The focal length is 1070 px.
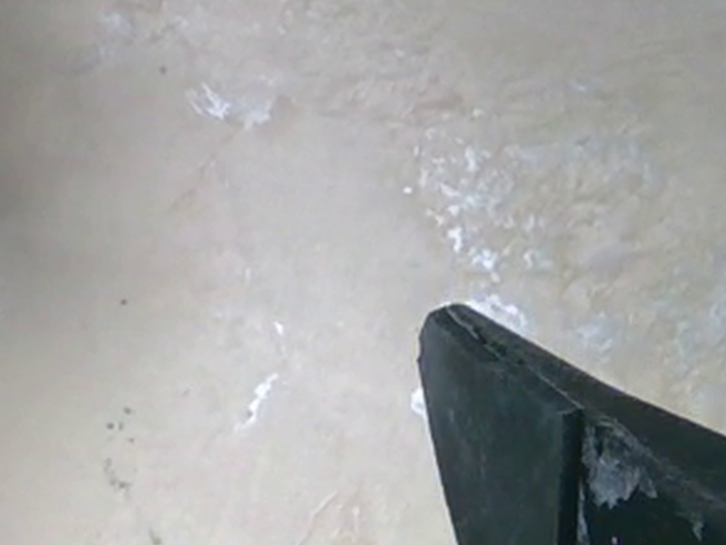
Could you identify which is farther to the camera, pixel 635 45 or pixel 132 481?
pixel 132 481

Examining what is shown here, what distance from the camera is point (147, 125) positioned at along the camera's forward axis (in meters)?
0.495

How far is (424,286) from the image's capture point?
439 millimetres

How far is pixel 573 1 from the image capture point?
0.431 meters

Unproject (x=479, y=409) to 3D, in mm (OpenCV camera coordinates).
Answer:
(13, 16, 131)

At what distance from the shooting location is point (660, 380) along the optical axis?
1.333ft

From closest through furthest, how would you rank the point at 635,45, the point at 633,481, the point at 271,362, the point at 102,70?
the point at 633,481 < the point at 635,45 < the point at 271,362 < the point at 102,70

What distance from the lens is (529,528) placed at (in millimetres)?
117

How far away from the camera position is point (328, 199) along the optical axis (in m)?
0.458

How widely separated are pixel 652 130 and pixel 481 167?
63mm

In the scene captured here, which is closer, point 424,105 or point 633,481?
point 633,481

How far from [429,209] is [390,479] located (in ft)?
0.353

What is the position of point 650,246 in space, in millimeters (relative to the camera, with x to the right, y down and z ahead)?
(100, -10, 412)

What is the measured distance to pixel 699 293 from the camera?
404 millimetres

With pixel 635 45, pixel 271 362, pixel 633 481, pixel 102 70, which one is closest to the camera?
pixel 633 481

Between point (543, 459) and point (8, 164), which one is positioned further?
point (8, 164)

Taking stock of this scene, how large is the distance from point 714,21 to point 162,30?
0.235 metres

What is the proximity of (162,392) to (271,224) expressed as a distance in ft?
0.296

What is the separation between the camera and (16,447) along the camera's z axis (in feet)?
1.647

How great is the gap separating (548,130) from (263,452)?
0.173 meters

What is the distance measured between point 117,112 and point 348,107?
0.389 feet

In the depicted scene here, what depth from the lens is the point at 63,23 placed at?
1.708 feet

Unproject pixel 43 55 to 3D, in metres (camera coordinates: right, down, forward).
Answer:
(-0.162, -0.110, 0.523)
